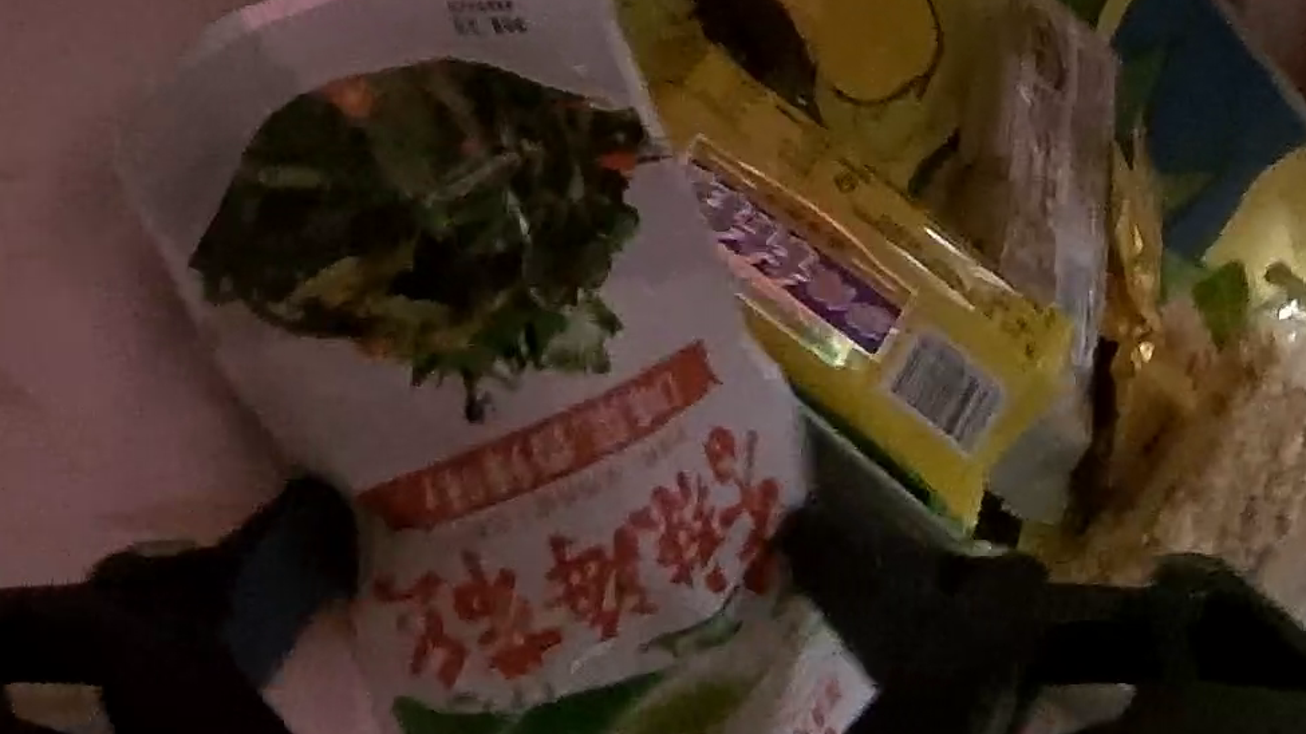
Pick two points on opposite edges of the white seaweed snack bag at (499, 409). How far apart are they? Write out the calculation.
Real span ≈ 6.0 cm
Edges: (337, 484), (736, 302)
Span in pixels = √((736 - 337)² + (484 - 302)²) = 439 px
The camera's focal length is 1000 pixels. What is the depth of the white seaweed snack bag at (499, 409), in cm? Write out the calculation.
Distance = focal length · real span / span in pixels = 1000 · 6.0 / 439 = 13.7 cm
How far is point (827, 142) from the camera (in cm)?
19.5
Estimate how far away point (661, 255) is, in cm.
13.4
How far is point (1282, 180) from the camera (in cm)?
31.3
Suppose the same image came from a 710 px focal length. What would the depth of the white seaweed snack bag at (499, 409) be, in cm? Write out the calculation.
Distance = focal length · real span / span in pixels = 710 · 6.0 / 439 = 9.7 cm
